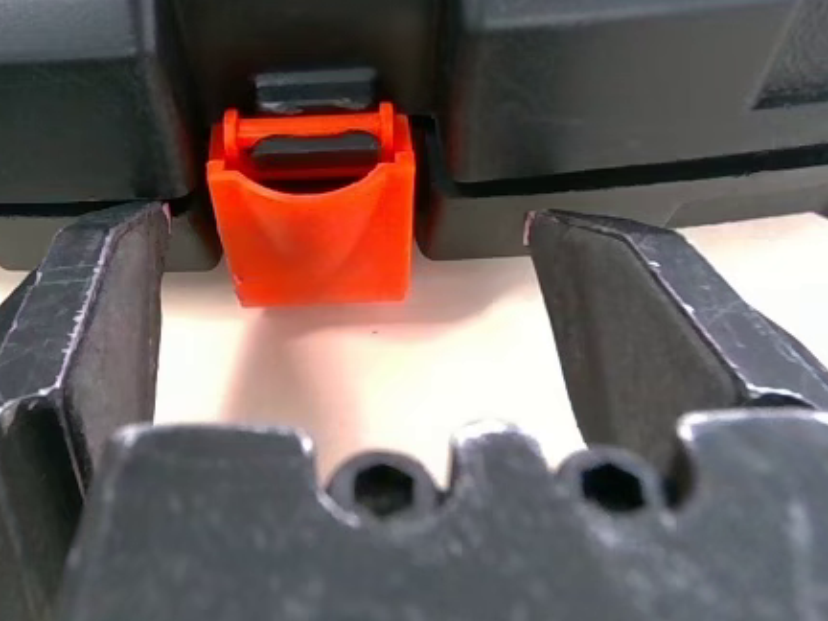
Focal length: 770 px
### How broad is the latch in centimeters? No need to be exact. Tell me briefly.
The latch: about 3 cm.

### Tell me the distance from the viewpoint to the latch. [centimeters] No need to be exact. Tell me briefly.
Close to 10 cm.

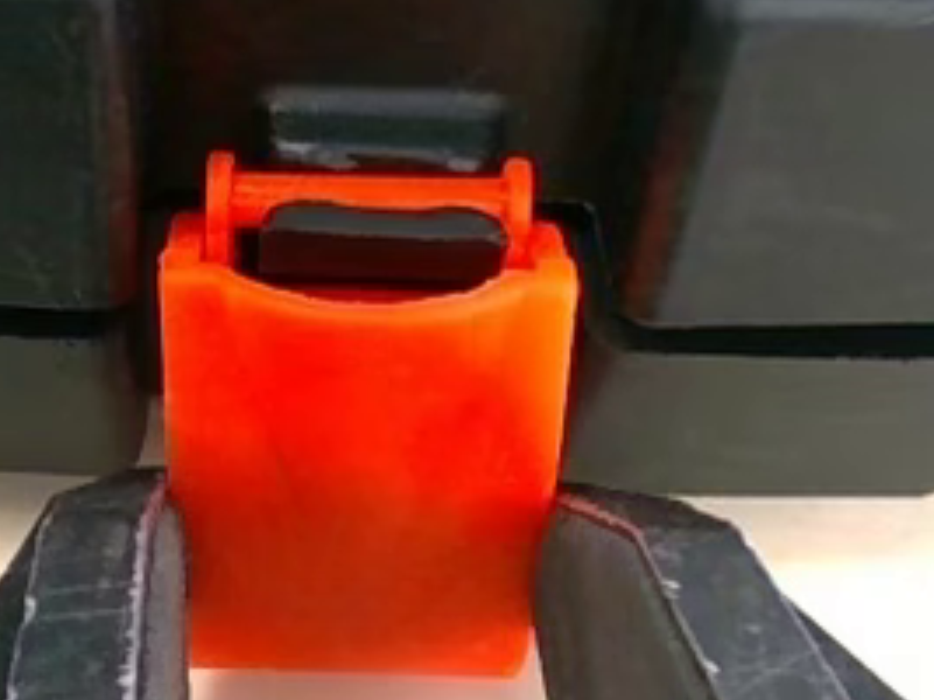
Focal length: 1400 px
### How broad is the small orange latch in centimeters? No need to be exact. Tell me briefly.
The small orange latch: about 3 cm.

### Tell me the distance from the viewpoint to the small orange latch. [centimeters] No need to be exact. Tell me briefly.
Close to 10 cm.

